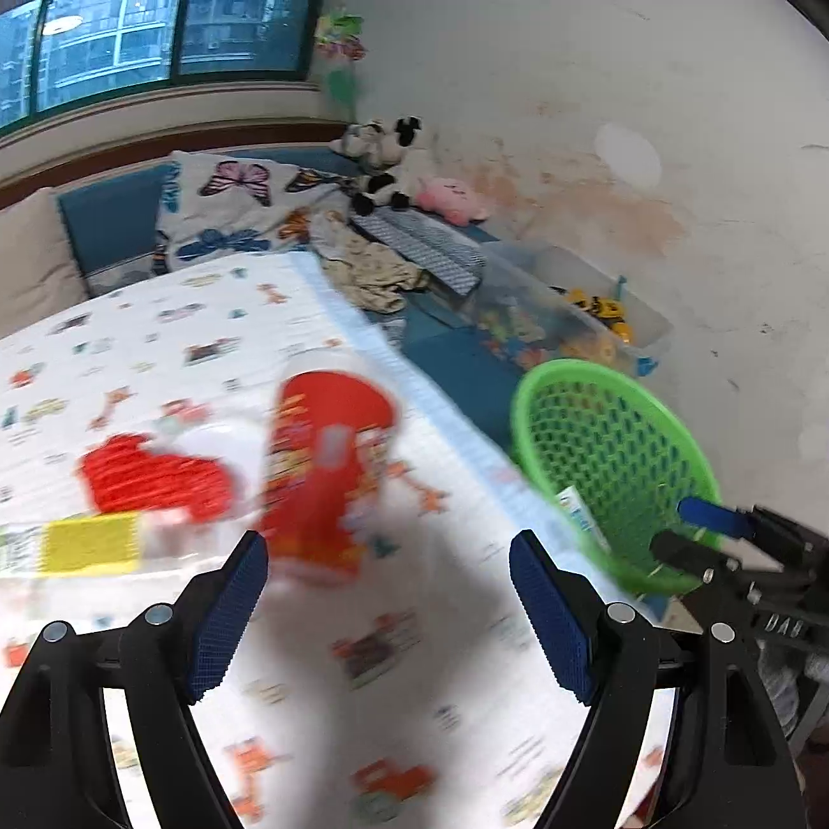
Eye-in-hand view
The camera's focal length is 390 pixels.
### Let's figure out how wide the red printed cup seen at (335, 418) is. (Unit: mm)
approximately 62 mm

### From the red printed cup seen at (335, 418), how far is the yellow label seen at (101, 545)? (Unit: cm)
approximately 13.7 cm

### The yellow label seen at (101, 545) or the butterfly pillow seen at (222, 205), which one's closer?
the yellow label

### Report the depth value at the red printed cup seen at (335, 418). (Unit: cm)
approximately 20.1 cm

